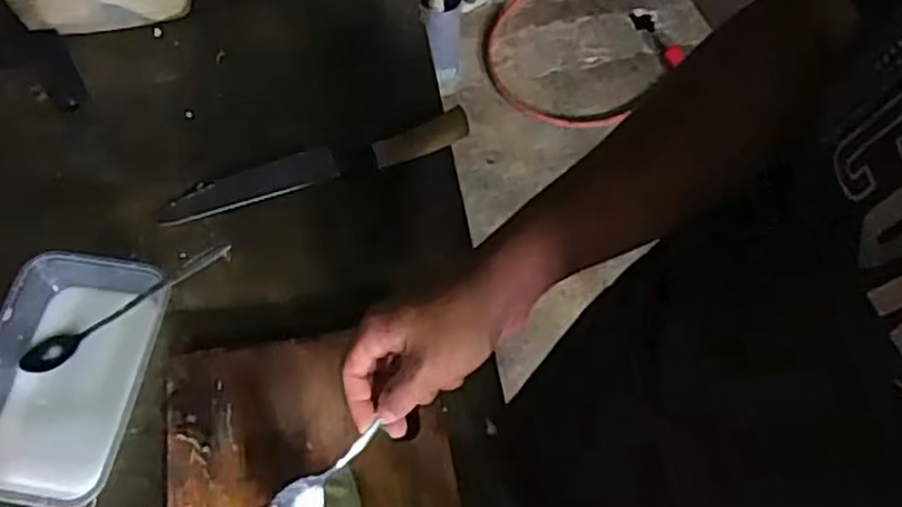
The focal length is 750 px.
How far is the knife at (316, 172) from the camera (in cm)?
65.5
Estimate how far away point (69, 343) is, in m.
0.555
